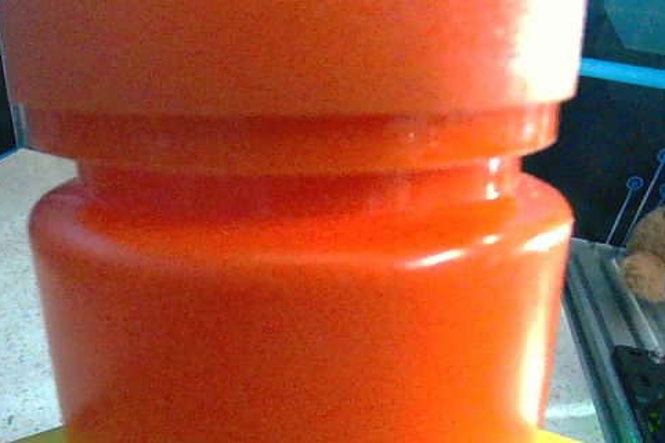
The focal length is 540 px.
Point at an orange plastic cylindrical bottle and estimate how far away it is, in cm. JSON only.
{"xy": [299, 254], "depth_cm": 4.3}
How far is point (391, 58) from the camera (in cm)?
4.2
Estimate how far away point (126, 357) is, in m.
0.05
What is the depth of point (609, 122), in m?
0.60
